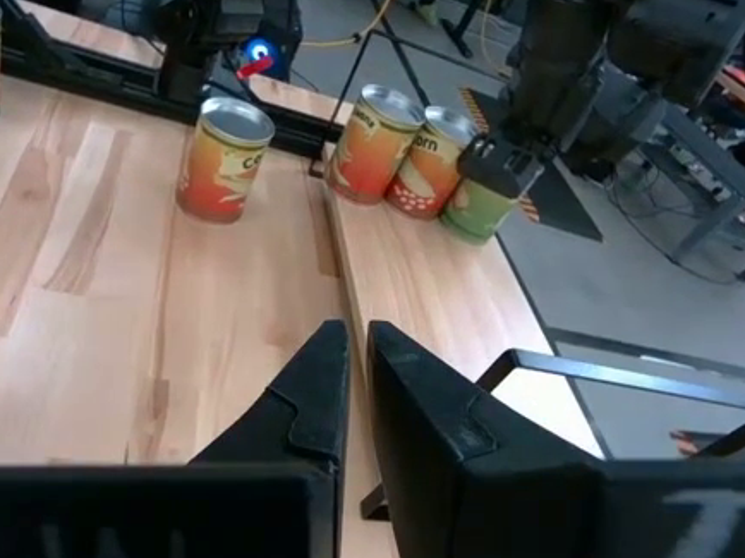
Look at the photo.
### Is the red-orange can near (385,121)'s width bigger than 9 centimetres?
No

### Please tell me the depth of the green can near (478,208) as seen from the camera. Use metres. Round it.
0.58 metres

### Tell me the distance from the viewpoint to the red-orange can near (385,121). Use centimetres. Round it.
51 centimetres

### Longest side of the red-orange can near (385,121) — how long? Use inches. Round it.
4 inches

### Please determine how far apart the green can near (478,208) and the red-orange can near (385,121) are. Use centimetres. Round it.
14 centimetres

